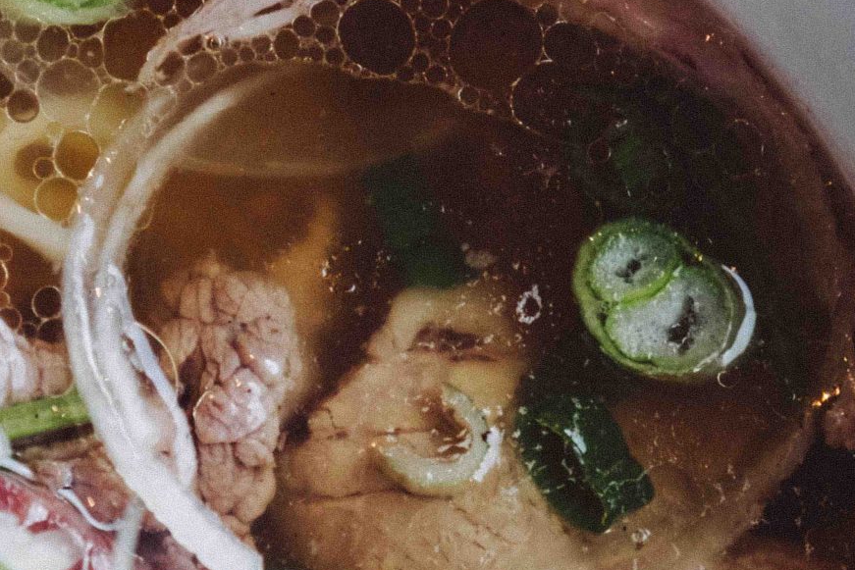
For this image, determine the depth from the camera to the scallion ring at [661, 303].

22.7 cm

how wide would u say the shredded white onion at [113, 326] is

0.5 cm

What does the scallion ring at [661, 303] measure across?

1.1 cm

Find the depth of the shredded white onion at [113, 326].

22.9 cm

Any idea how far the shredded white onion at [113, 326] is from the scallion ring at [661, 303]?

4.4 cm

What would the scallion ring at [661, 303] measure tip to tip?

1.5 cm

